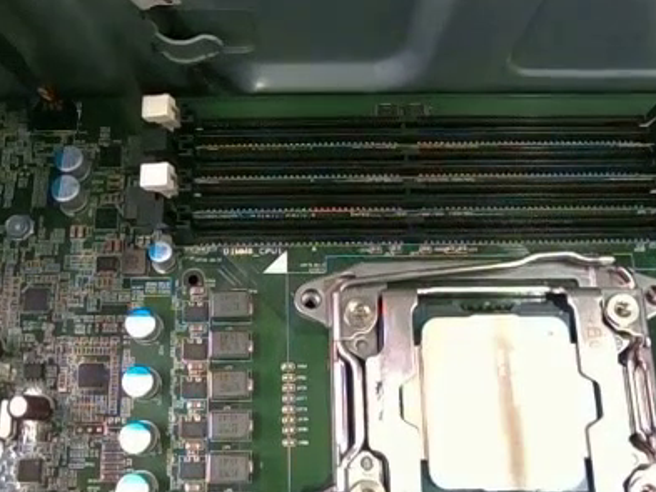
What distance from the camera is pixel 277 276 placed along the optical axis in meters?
0.181

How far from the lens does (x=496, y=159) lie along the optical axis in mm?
192

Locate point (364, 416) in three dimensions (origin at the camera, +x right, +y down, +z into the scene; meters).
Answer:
(0.009, 0.043, 0.166)

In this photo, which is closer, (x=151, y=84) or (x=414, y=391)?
(x=414, y=391)

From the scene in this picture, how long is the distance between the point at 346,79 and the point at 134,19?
0.210 ft

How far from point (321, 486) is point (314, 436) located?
1.2 cm

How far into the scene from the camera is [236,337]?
0.554 feet

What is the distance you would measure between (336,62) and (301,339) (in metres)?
0.080

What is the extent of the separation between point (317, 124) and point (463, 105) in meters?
0.043

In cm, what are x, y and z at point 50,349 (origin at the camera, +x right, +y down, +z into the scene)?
(-7.4, 2.8, 17.1)

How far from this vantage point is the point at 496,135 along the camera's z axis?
19.5 cm

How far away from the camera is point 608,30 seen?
0.587 feet

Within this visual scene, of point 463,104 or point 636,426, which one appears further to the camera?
point 463,104

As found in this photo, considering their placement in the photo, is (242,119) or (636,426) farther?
(242,119)

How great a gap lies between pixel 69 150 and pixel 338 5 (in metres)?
0.082

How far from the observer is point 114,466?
6.42 inches

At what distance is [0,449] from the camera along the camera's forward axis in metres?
0.163

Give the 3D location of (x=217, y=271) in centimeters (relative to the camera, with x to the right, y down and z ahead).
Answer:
(-3.0, 0.7, 18.1)

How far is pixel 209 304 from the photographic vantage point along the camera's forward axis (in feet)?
0.568

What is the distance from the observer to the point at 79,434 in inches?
6.51

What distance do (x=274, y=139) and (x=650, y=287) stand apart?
112 millimetres
